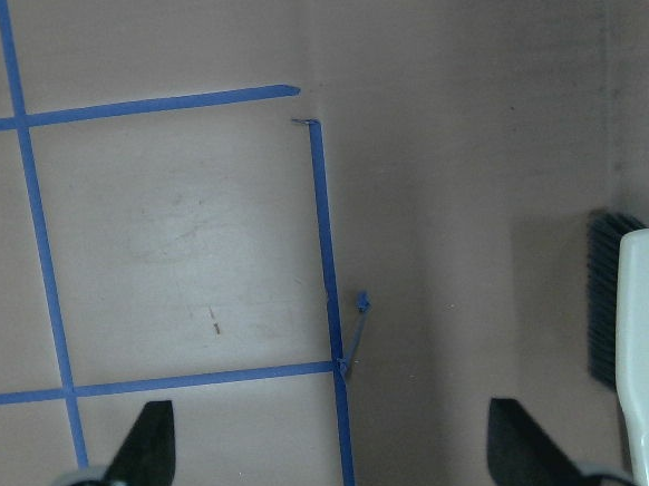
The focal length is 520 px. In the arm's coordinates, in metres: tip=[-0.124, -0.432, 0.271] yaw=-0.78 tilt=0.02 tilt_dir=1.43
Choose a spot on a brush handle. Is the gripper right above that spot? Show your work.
Brush handle: at (628, 311)
Where the gripper would land: (315, 259)
Error right in the image ≈ 0.234 m
Error up in the image ≈ -0.036 m
Image right, in the arm's axes = (cos(yaw), sin(yaw)) = (cos(-0.78), sin(-0.78)) = (0.711, -0.703)
Image up, in the arm's axes = (-sin(yaw), cos(yaw)) = (0.703, 0.711)
Move = error right · image right + error up · image up = 0.234 · (0.711, -0.703) + (-0.036) · (0.703, 0.711) = (0.141, -0.190) m
New position = tip + move = (-0.124, -0.432) + (0.141, -0.190) = (0.017, -0.622) m
Length of the move = √(0.141² + (-0.190)²) = 0.237 m
Lined up (within 0.02 m)? 0.237 ≥ 0.02, so no
